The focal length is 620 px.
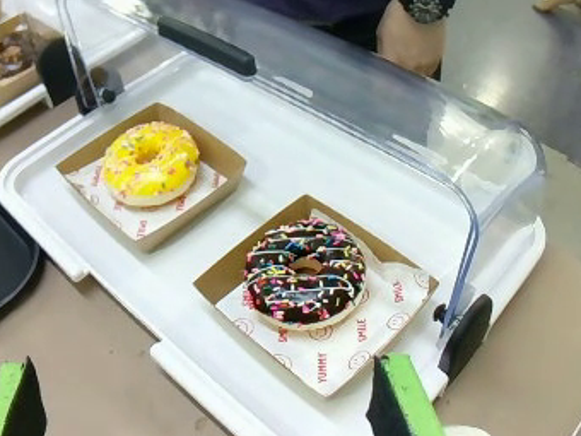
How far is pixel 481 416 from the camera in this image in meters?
0.422

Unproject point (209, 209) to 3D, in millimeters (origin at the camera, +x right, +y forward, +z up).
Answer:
(-74, 560, 8)

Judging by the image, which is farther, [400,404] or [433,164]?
[433,164]

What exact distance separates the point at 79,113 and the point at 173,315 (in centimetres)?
26.7

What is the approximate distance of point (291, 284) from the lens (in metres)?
0.461

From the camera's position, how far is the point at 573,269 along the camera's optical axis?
497 millimetres

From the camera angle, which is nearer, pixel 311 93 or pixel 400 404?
pixel 400 404

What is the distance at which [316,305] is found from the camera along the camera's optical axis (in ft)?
1.493

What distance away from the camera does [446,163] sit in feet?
1.120

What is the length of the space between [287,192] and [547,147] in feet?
5.154

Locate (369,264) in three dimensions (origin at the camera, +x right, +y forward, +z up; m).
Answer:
(0.063, 0.485, -0.037)

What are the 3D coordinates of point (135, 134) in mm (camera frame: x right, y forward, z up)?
(-149, 578, 80)

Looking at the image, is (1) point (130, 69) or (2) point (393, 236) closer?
(2) point (393, 236)

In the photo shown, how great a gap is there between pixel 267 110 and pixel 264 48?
24.6 cm

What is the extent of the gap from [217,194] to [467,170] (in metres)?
0.265

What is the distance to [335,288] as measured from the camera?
458 mm

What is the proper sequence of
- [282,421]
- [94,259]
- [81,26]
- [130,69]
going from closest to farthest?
[282,421] → [94,259] → [81,26] → [130,69]

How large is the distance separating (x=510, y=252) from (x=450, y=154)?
0.182 metres

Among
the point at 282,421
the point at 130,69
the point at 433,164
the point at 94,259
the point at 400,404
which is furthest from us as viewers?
the point at 130,69

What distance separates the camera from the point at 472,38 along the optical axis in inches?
91.16

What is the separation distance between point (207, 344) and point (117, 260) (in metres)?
0.120

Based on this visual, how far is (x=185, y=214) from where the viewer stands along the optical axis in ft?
1.762

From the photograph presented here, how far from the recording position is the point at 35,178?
588 millimetres
